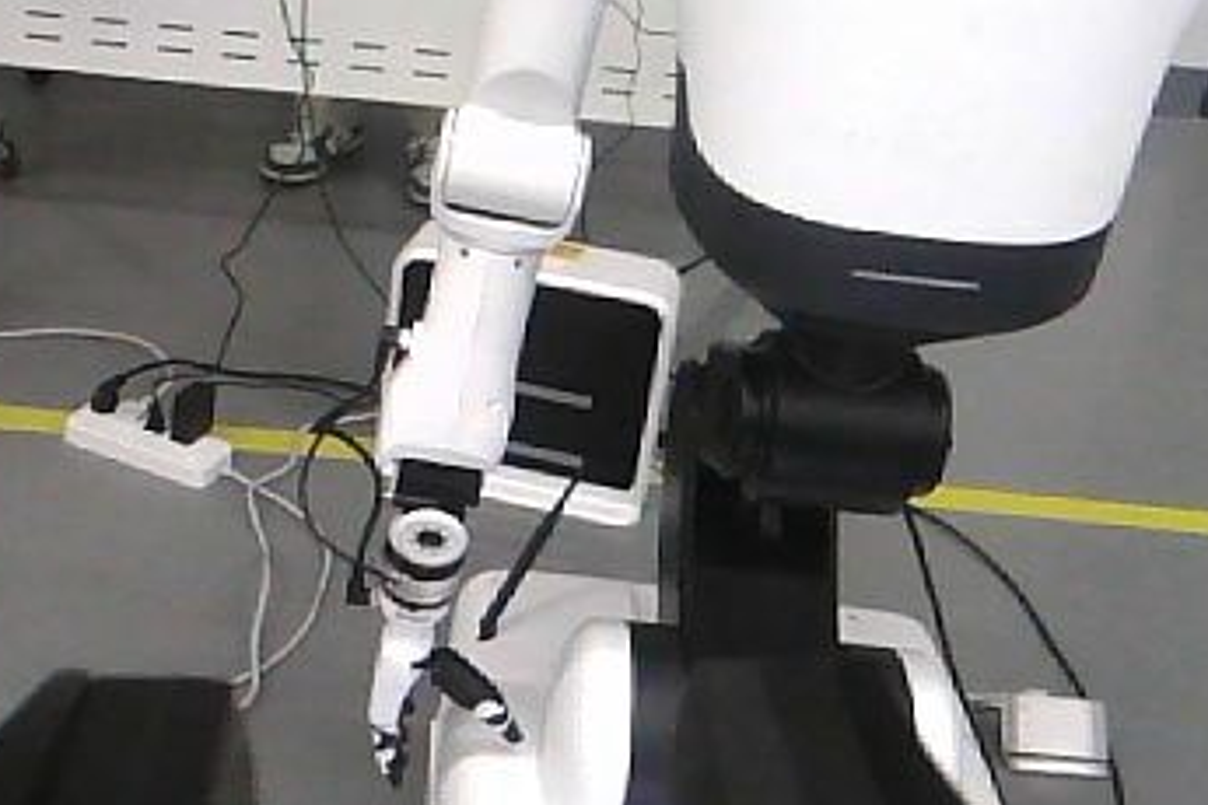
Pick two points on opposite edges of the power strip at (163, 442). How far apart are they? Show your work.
Actual size ≈ 21.7 cm
Endpoints: (75, 411), (227, 465)
Size in the image = sqrt((227 - 75)^2 + (465 - 411)^2) = 161 px
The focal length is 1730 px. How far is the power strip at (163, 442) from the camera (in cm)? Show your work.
Distance from the camera = focal length * actual size / size in the image = 1730 * 21.7 / 161 = 233.2 cm
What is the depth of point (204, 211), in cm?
294.1
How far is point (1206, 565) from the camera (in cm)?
232.0
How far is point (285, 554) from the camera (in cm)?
206.6
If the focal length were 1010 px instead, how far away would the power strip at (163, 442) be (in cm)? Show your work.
Distance from the camera = focal length * actual size / size in the image = 1010 * 21.7 / 161 = 136.1 cm
